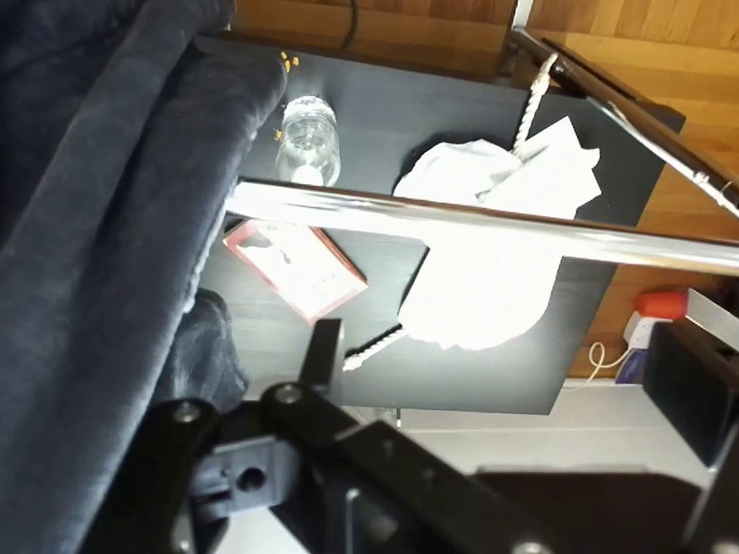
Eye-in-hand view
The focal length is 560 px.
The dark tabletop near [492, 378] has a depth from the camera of 39.6 in.
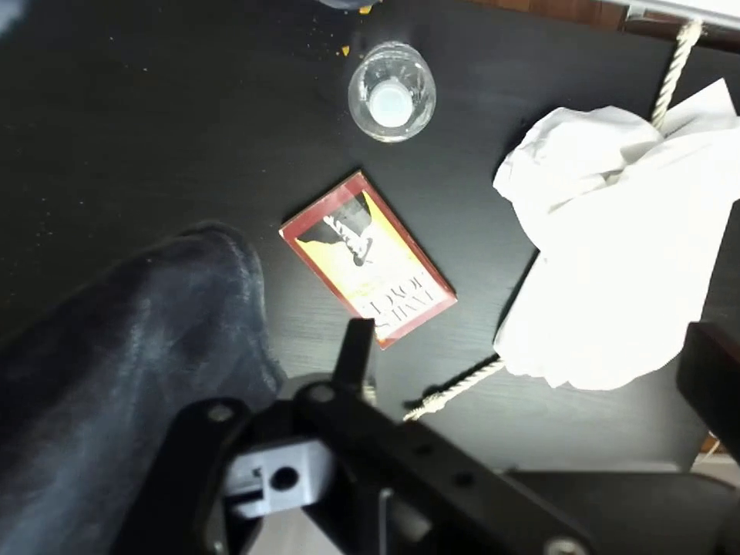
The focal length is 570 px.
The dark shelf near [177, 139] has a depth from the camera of 23.5 in.
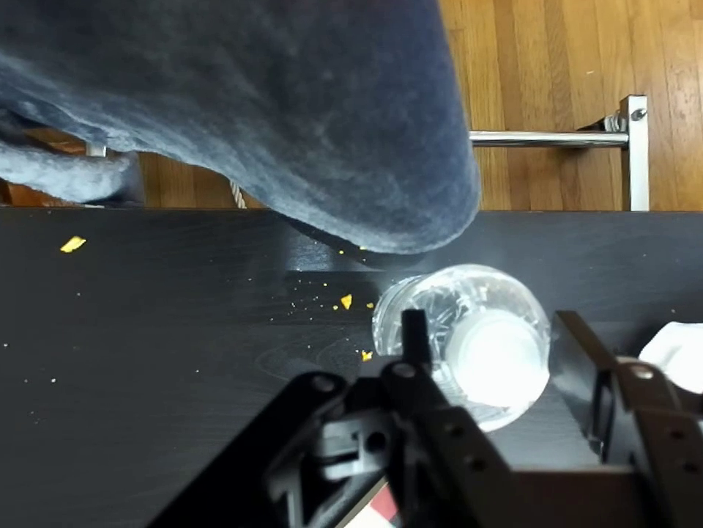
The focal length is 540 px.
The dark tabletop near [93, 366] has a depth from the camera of 14.3 in.
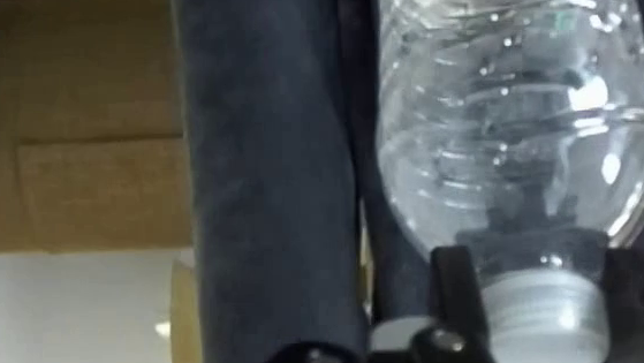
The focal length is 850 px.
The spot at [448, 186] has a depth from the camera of 6.8 in.
